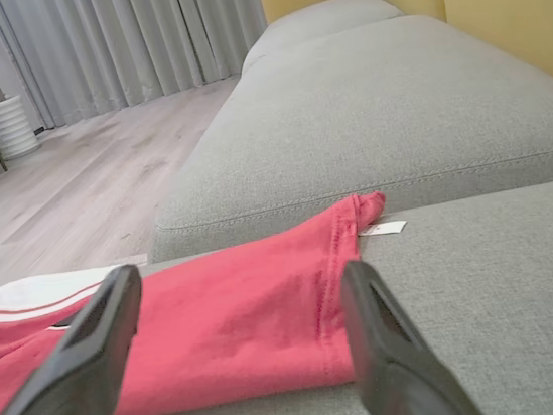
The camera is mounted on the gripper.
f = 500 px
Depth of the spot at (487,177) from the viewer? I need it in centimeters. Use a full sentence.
The distance between the lens and the spot at (487,177) is 51.8 cm.
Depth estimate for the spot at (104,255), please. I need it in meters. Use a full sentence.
The spot at (104,255) appears at a camera distance of 1.397 m.
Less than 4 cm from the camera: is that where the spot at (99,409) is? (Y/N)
N
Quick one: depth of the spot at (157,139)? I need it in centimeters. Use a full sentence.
The spot at (157,139) has a depth from the camera of 248.0 cm.
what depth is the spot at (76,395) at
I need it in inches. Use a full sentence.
The spot at (76,395) appears at a camera distance of 2.9 in.
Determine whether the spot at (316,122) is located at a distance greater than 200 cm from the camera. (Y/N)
N
